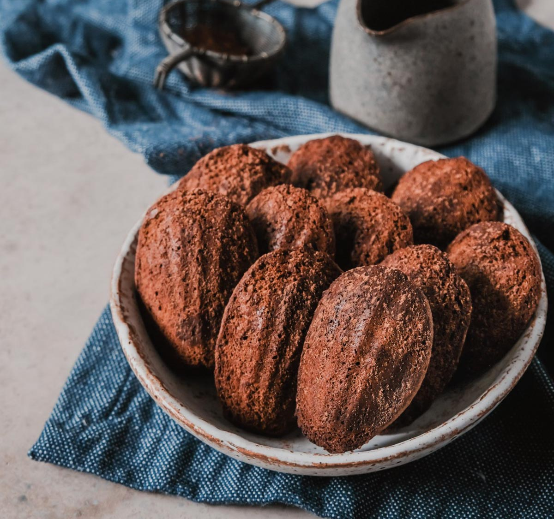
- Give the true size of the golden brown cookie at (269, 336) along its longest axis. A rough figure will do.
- about 7 cm
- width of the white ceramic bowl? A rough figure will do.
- about 16 cm
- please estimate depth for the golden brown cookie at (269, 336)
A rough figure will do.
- about 41 cm
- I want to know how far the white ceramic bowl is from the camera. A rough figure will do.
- about 43 cm
